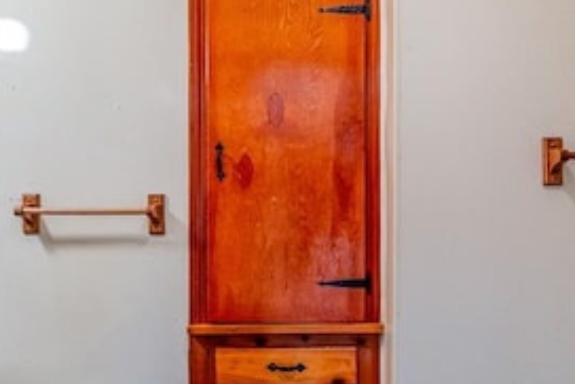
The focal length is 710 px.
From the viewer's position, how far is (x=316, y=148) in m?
2.31

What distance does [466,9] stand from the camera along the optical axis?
188 centimetres

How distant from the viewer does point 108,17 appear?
2.37m

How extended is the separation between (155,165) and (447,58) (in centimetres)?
100

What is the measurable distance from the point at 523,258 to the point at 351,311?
0.64 m

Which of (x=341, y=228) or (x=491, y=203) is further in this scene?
(x=341, y=228)

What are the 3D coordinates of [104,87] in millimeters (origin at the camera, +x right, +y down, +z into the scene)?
(-599, -334, 2356)

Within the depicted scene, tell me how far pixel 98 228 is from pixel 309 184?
0.71 metres

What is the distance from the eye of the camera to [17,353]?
2284 mm

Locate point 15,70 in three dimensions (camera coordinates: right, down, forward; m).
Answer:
(-0.89, -0.39, 2.36)

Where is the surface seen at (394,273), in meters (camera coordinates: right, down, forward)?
(0.28, 0.22, 1.85)

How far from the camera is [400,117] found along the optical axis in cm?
186

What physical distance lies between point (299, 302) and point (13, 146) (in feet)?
3.51

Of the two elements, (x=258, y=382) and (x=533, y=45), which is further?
(x=258, y=382)

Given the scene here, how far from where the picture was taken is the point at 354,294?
2.28 m

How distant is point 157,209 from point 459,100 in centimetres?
101

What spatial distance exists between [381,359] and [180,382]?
0.67m

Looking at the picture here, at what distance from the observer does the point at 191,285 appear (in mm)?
2295

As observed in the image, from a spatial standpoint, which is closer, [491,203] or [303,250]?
[491,203]

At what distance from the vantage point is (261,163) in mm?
2312

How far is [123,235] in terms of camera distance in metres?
2.32
